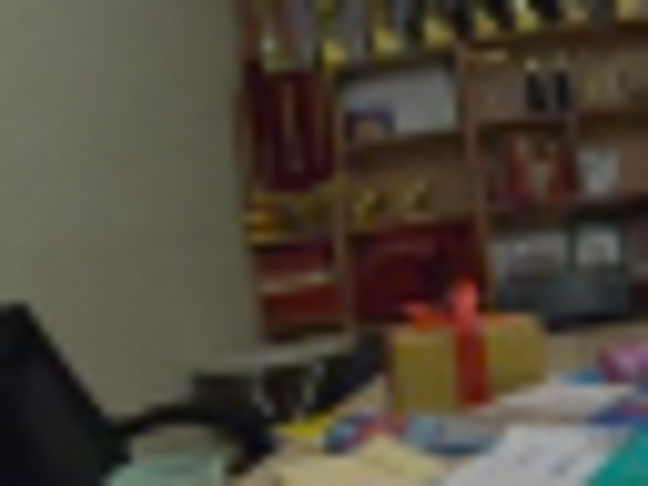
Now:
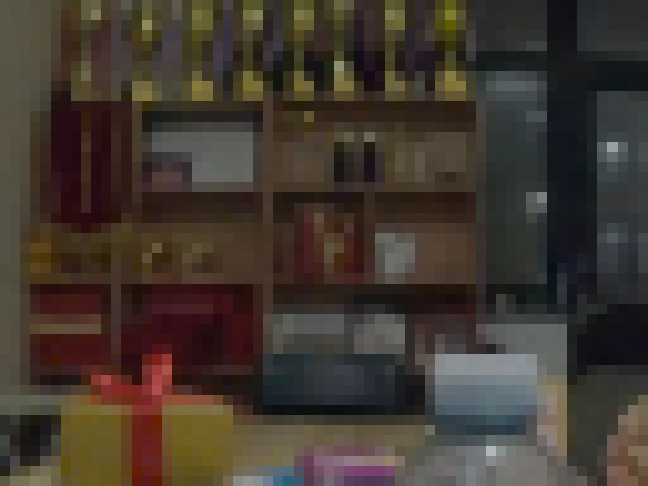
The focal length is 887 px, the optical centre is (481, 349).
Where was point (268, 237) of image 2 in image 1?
[476, 172]
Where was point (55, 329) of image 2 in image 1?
[284, 287]
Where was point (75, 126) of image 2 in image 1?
[274, 96]
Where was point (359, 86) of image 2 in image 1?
[539, 17]
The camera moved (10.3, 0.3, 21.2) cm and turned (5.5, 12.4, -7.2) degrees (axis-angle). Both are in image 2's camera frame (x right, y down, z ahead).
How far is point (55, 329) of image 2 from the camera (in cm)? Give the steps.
Same point in image 1: (284, 287)
Lens distortion: too large to triangulate
Estimated depth ≈ 338.3 cm
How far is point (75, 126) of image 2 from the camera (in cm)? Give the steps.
Same point in image 1: (274, 96)
Lens distortion: too large to triangulate
Estimated depth ≈ 329.1 cm
